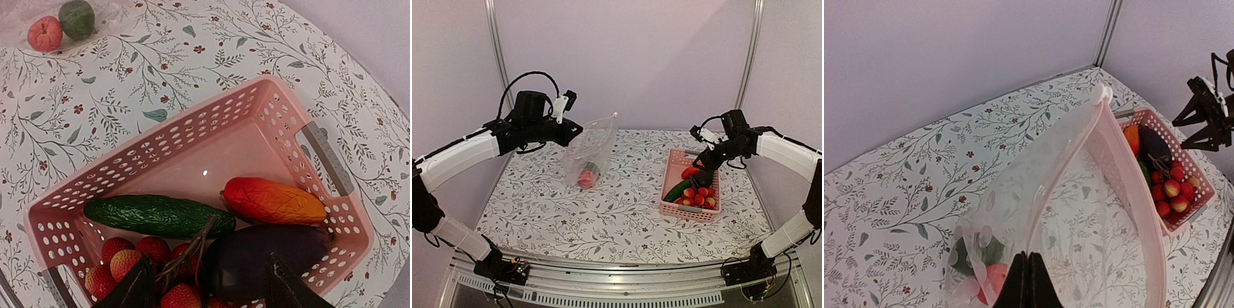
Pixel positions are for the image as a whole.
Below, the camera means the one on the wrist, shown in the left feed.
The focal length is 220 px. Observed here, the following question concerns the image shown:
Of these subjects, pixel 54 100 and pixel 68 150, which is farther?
pixel 54 100

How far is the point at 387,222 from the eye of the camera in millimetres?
248

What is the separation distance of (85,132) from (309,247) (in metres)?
0.30

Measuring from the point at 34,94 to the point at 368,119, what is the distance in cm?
56.4

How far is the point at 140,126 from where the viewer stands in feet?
0.89

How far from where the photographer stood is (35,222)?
0.16 metres

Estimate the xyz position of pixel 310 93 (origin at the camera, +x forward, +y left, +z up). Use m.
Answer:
(0.297, -0.158, 0.089)

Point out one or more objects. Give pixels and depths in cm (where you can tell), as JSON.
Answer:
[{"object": "pepper", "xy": [276, 200], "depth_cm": 20.4}, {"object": "cucumber", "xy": [156, 215], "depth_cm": 20.3}, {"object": "eggplant", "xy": [262, 260]}]

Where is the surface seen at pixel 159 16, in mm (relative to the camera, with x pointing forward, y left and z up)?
(329, 82, 240)

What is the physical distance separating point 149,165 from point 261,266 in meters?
0.16

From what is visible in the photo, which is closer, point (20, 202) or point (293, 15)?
point (20, 202)

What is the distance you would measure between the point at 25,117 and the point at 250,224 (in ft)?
1.23

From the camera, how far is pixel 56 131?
265mm

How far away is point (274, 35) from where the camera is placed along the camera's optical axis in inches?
12.85

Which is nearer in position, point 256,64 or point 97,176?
point 97,176

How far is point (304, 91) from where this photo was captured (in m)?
0.30

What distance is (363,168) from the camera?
269mm

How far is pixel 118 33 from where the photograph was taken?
0.32m
